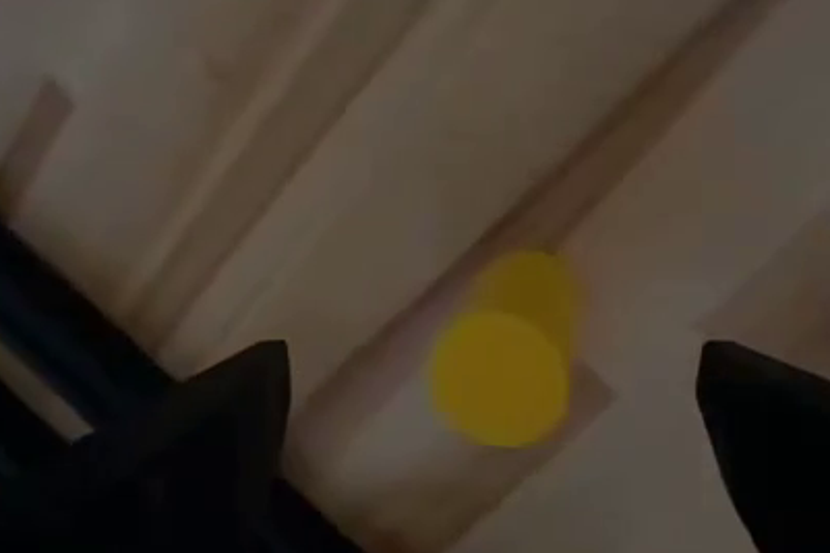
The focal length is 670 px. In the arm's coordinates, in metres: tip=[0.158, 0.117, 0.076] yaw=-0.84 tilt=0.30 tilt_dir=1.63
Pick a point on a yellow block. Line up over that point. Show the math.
Yellow block: pixel (499, 369)
Going straight down, the gripper lands at: (520, 343)
Error right in the image ~ -0.004 m
Error up in the image ~ -0.006 m
Image right, in the arm's axes = (cos(yaw), sin(yaw)) = (cos(-0.84), sin(-0.84)) = (0.667, -0.745)
Image up, in the arm's axes = (-sin(yaw), cos(yaw)) = (0.745, 0.667)
Move = error right * image right + error up * image up = -0.004 * (0.667, -0.745) + (-0.006) * (0.745, 0.667) = (-0.007, -0.001) m
New position = tip + move = (0.158, 0.117) + (-0.007, -0.001) = (0.151, 0.116) m
Length of the move = sqrt((-0.007)**2 + (-0.001)**2) = 0.007 m
Lined up to begin with (within 0.02 m)? 0.007 < 0.02, so yes
